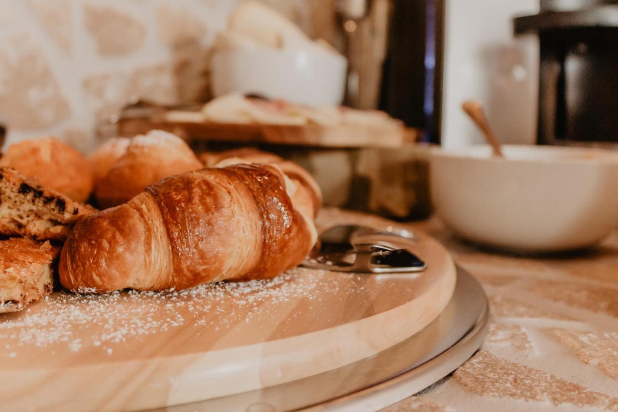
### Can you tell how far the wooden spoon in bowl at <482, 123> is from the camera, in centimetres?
Approximately 58.0 cm.

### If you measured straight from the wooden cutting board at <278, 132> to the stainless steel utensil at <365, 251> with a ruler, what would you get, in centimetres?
Approximately 19.7 cm.

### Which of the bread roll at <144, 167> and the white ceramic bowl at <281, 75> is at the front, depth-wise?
The bread roll.

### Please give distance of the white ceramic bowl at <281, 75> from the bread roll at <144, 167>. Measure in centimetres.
Approximately 28.0 cm.

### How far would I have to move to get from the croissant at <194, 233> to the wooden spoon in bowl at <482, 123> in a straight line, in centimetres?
Approximately 28.5 cm.

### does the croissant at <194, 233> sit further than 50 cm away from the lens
No.

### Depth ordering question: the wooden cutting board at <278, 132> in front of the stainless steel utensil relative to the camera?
No.

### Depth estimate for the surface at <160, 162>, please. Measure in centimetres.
Approximately 46.9 cm.

